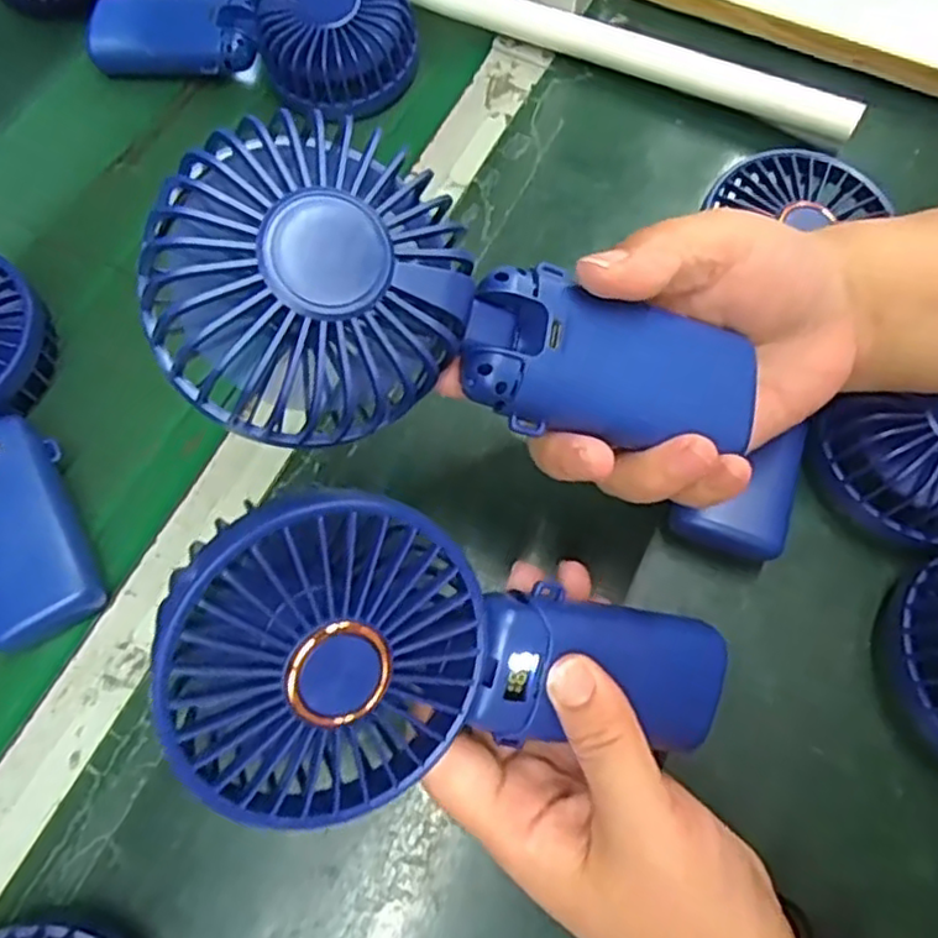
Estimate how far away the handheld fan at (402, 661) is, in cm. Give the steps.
Opposite edges: (163, 752), (718, 631)
Real size ≈ 17.3 cm
Size in the image = sqrt((718 - 163)^2 + (752 - 631)^2) = 568 px
Focal length ≈ 760 px
Depth = focal length * real size / size in the image = 760 * 17.3 / 568 = 23.1 cm
